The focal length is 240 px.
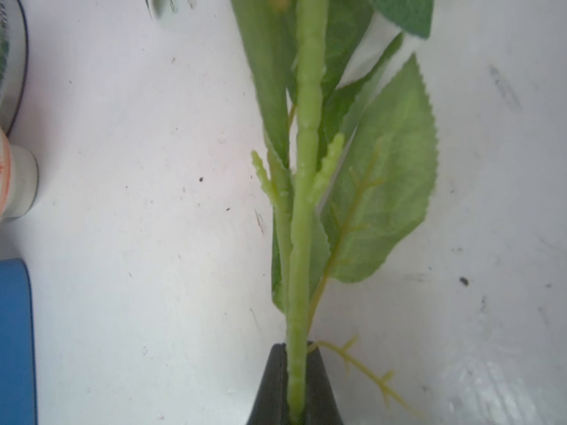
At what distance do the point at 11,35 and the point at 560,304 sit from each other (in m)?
0.347

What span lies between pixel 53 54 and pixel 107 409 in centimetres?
23.2

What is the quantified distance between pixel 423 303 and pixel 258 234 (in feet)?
0.220

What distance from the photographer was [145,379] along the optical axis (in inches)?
4.96

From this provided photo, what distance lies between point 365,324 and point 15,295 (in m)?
0.232

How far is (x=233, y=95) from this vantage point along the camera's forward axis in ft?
0.378

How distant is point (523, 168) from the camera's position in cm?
7.4

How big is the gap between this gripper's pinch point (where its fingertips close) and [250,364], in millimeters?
20

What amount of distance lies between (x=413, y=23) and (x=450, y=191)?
0.175 ft

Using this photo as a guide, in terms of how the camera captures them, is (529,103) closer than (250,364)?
Yes

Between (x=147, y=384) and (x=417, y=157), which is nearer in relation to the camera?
(x=417, y=157)

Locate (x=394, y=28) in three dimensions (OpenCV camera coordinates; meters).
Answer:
(0.039, -0.061, 0.087)

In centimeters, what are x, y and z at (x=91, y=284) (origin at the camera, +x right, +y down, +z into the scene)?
(-12.1, 4.3, 14.7)

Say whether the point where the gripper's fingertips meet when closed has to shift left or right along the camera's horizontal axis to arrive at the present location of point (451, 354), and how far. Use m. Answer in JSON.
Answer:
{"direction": "right", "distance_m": 0.055}

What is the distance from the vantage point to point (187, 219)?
12.2cm

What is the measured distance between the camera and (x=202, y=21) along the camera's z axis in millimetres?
125

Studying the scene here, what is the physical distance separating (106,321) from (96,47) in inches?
6.53

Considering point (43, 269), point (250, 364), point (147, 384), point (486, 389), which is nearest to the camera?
point (486, 389)

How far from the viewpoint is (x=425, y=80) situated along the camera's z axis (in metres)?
0.084

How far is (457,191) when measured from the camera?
0.080m

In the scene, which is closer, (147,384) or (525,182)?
(525,182)

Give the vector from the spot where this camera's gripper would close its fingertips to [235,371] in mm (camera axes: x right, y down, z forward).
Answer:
(-22, 14, 12)

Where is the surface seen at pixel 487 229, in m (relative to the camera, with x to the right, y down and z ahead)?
(0.065, 0.005, 0.076)

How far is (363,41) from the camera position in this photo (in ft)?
0.292

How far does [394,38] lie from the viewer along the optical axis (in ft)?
0.283

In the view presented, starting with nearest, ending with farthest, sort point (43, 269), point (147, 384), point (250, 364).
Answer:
point (250, 364), point (147, 384), point (43, 269)

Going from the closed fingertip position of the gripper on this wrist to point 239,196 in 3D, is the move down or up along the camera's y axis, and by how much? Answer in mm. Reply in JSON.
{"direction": "up", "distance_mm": 61}
